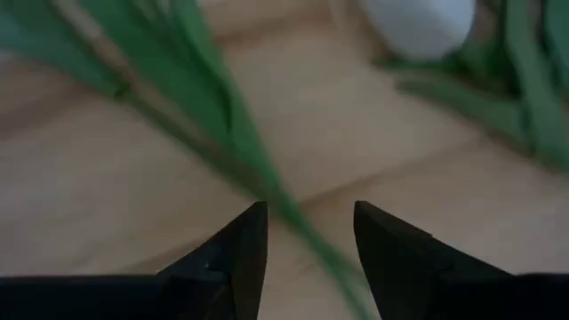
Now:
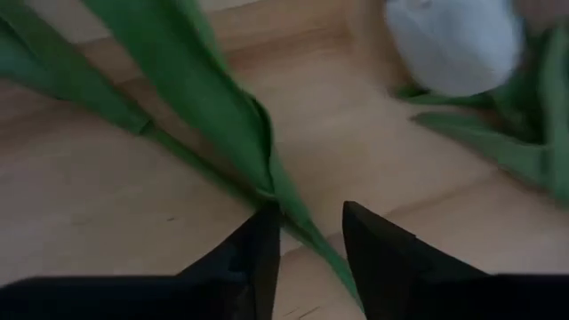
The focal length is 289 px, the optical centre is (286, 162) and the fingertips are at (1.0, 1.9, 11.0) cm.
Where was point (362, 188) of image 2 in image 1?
[348, 155]
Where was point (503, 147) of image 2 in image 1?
[484, 107]
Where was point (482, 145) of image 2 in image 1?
[462, 109]
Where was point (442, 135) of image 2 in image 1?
[425, 102]
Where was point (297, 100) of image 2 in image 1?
[284, 76]
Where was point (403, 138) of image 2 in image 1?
[387, 106]
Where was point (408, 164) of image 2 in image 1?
[394, 129]
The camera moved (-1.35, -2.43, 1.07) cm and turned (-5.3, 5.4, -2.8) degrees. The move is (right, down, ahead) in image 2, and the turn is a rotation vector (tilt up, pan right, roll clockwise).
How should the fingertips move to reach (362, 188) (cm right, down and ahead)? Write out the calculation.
Same point in image 1: (348, 155)
Lens distortion: small
With the camera's turn undone = (348, 155) rotated by (5.3, -5.4, 2.8) degrees = (321, 131)
Shift in y = 131 - 188 = -57 px
Pixels from centre = 131 - 162 = -31 px
Depth = (focal length × move down - pixels from centre × move ahead) / shift = (289 × (-2.43) - (-31) × 1.07) / (-57) = (-702.27 - (-33.17)) / (-57) = -669.1 / (-57) = 11.7 cm
Right of the camera = (x - centre x) × depth / focal length = (362 - 286) × 11.7 / 289 = 3.1 cm
Down from the camera = (y - centre y) × depth / focal length = (188 - 162) × 11.7 / 289 = 1.1 cm
From the fingertips = (right, down, depth) - fingertips = (3.1, 1.1, 11.7) - (1.0, 1.9, 11.0) = (2.1, -0.8, 0.7) cm
Between the fingers? maybe
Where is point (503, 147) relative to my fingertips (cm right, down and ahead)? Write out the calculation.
Same point in image 1: (484, 107)
Lens distortion: small
With the camera's turn undone = (484, 107) rotated by (5.3, -5.4, 2.8) degrees = (453, 92)
Shift in y = 92 - 147 = -55 px
Pixels from centre = 92 - 162 = -70 px
Depth = (focal length × move down - pixels from centre × move ahead) / shift = (289 × (-2.43) - (-70) × 1.07) / (-55) = (-702.27 - (-74.9)) / (-55) = -627.37 / (-55) = 11.4 cm
Right of the camera = (x - centre x) × depth / focal length = (503 - 286) × 11.4 / 289 = 8.6 cm
Down from the camera = (y - centre y) × depth / focal length = (147 - 162) × 11.4 / 289 = -0.6 cm
From the fingertips = (right, down, depth) - fingertips = (8.6, -0.6, 11.4) - (1.0, 1.9, 11.0) = (7.6, -2.5, 0.4) cm
Between the fingers? no
